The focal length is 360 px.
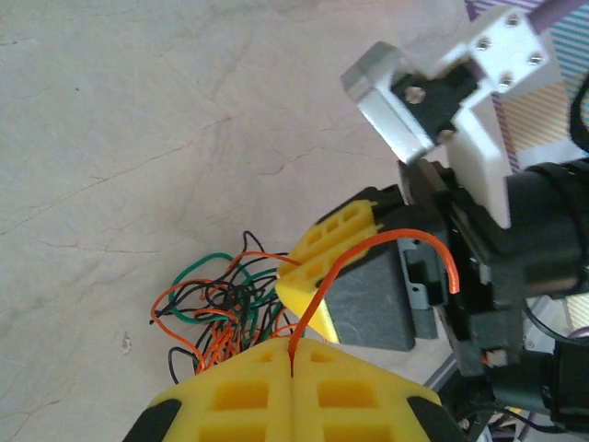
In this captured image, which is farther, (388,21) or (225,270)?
(388,21)

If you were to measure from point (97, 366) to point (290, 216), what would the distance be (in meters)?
0.16

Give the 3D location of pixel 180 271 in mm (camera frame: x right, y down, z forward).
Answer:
(-66, 30, 220)

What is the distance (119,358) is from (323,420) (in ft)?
0.56

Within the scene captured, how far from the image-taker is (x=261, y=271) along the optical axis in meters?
0.26

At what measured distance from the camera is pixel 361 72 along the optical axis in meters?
0.12

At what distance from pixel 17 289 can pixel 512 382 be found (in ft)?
1.41

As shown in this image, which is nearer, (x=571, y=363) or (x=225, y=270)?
(x=225, y=270)

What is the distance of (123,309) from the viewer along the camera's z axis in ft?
0.65

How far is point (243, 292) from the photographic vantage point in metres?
0.23

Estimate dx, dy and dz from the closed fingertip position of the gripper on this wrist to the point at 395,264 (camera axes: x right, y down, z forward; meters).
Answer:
(0.042, -0.018, 0.052)

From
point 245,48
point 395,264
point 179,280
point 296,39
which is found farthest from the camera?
point 296,39

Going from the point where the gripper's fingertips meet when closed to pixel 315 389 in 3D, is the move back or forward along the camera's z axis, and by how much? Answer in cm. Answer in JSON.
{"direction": "back", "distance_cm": 2.6}

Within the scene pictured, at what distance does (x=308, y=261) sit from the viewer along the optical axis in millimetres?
178

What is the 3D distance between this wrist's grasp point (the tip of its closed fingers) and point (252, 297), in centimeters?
15.0

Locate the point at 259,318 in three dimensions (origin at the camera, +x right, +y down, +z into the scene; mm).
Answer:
(-20, 65, 245)

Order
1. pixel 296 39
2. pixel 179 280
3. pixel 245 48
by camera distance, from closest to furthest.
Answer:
pixel 179 280 < pixel 245 48 < pixel 296 39

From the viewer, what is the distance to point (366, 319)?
158mm

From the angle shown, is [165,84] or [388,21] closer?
[165,84]

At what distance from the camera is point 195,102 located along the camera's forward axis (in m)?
0.24

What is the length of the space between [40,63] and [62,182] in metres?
0.07

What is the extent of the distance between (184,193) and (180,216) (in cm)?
1.5

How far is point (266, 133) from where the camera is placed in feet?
0.90

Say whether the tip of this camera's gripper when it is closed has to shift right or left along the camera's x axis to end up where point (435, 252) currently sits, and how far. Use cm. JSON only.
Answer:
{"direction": "right", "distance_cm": 5.7}

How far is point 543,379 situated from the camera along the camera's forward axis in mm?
348

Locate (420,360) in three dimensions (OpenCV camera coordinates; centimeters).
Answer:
(12.7, 13.4, 34.9)

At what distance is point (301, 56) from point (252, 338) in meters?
0.23
